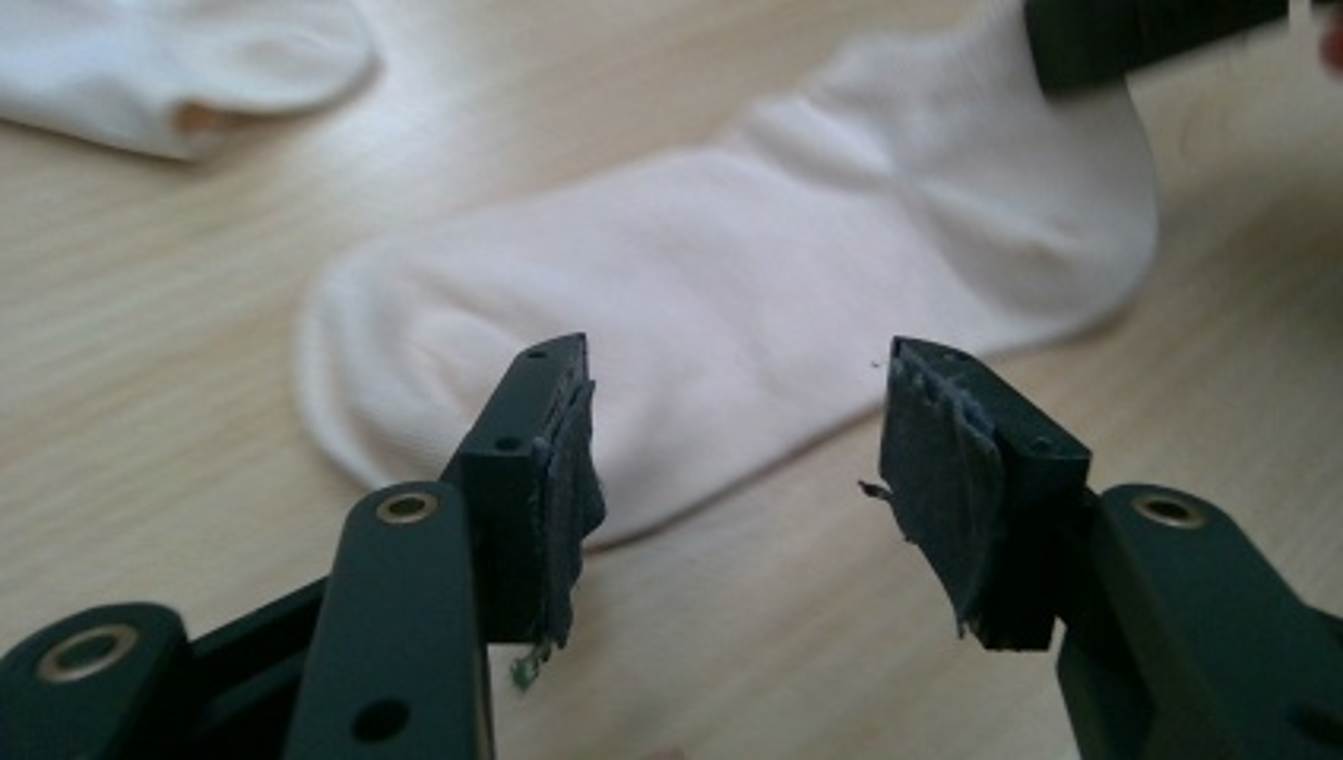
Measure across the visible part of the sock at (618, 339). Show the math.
True size ≈ 18.5 cm
Edges: (336, 458), (1137, 123)
Apparent size = √((1137 − 336)² + (458 − 123)²) = 868 px
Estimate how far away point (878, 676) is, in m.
0.12
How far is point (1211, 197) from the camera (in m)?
0.19
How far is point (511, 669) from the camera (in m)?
0.11
